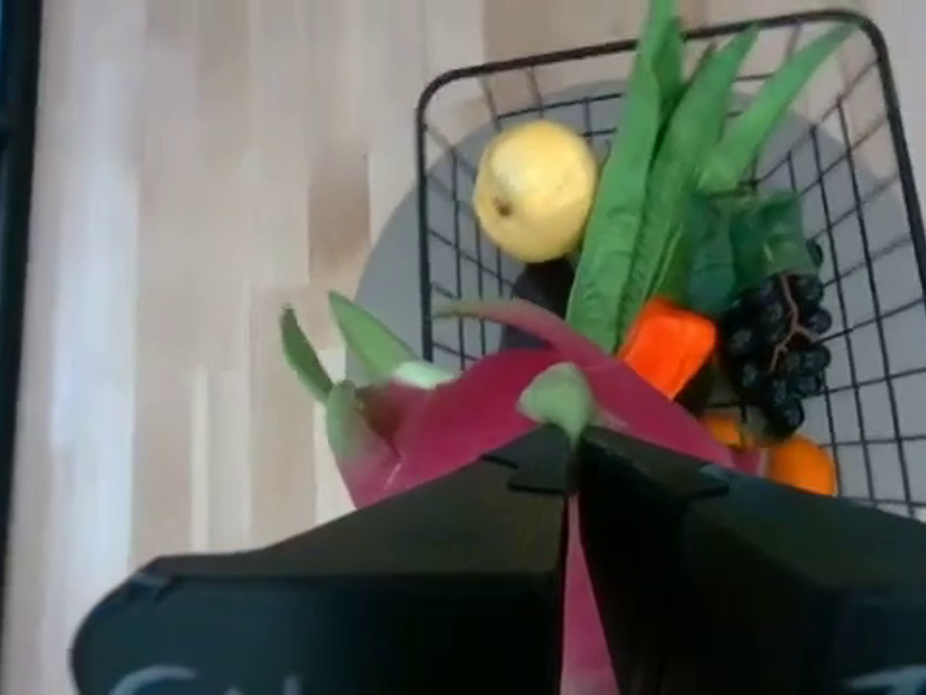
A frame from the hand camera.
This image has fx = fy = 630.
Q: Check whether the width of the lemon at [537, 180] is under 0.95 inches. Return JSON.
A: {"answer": false}
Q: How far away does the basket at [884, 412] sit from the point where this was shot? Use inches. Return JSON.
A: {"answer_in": 14.8}
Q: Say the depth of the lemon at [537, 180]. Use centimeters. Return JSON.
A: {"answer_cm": 31.0}
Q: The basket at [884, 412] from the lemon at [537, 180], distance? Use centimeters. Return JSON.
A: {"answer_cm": 25.4}
